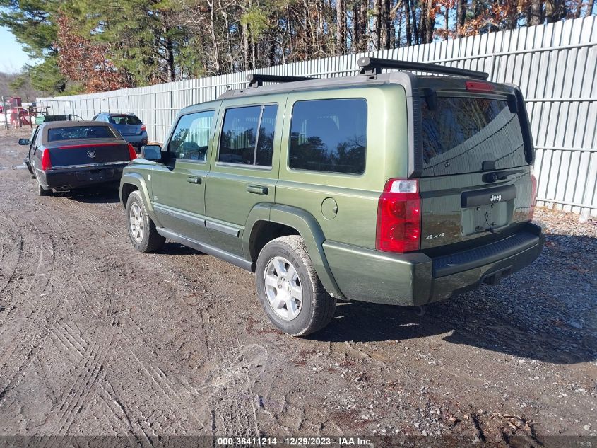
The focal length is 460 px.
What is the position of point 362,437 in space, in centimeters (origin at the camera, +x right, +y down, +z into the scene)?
(37, 123, 264)

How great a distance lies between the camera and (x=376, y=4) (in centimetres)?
1562

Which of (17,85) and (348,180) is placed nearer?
(348,180)

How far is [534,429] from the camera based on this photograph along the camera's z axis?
8.86 feet

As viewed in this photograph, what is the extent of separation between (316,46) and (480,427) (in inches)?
866

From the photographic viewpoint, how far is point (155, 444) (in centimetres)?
261

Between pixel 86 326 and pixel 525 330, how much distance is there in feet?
12.6

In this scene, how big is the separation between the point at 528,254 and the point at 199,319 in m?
2.92

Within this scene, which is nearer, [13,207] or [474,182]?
[474,182]

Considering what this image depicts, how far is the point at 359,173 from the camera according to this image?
314cm

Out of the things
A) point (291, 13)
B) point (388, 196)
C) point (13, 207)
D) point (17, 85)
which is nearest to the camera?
point (388, 196)

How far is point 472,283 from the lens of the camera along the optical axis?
332cm

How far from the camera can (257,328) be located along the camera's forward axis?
13.1ft

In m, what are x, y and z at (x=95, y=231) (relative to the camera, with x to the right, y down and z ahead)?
(-3.27, 0.11, 7.35)

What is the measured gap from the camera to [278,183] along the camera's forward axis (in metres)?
3.75

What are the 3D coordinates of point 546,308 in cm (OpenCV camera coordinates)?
(237, 80, 435)

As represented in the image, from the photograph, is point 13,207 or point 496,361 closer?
point 496,361

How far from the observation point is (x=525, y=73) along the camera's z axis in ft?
25.6

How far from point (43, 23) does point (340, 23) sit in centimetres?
3721

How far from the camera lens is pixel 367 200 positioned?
3.05m

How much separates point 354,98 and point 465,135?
839 mm

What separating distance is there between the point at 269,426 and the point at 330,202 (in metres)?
1.53

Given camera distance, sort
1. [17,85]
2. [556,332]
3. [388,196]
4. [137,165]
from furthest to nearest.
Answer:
1. [17,85]
2. [137,165]
3. [556,332]
4. [388,196]
